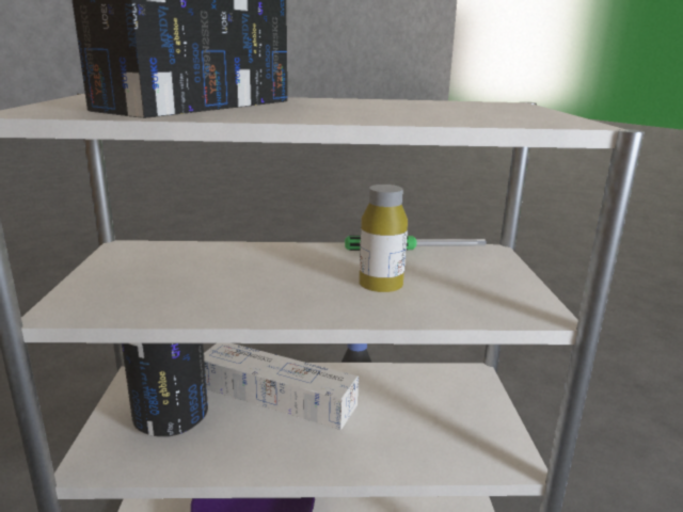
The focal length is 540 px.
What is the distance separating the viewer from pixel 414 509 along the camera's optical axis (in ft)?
2.21

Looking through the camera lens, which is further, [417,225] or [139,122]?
[417,225]

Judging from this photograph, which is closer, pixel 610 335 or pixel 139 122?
pixel 139 122

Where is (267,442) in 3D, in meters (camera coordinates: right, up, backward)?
(-0.074, -0.187, -0.546)

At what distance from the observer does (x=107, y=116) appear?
390mm

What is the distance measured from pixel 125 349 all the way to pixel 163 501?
0.27 meters

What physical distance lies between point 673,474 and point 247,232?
1.26 meters

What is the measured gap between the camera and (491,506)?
0.68 meters

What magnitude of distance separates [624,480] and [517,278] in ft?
1.34

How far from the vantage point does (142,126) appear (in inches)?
14.70

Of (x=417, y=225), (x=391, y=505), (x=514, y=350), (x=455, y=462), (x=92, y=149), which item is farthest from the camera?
(x=417, y=225)

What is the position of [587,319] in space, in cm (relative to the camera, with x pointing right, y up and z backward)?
(19.5, -5.0, -43.2)

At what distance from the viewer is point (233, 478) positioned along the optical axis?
49.9cm

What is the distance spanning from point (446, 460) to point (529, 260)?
42.96 inches

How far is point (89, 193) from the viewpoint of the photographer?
207.0 centimetres

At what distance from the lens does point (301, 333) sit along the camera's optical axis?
0.44 meters

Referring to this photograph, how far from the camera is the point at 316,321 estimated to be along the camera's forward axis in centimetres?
44.7
